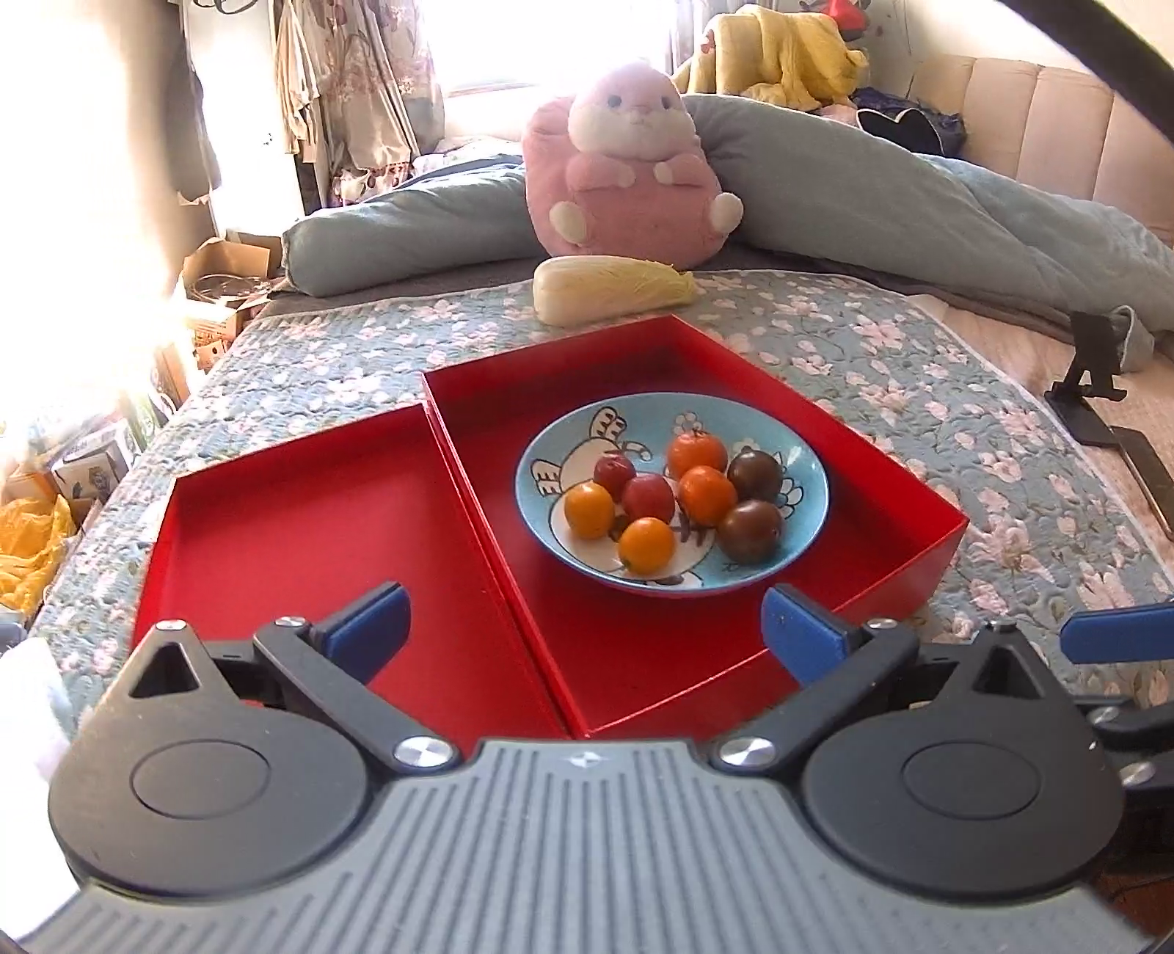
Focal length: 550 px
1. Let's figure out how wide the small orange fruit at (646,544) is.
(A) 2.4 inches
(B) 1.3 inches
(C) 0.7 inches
B
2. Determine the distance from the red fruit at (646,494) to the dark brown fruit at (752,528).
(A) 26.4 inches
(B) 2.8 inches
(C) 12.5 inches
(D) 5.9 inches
B
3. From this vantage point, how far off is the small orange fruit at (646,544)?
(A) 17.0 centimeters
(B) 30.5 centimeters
B
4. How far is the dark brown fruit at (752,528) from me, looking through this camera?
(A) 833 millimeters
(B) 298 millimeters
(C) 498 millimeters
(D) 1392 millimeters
B
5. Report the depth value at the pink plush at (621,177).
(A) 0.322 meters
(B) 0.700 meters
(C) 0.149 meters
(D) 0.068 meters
B
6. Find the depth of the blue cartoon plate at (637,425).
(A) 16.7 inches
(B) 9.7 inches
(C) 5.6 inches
A
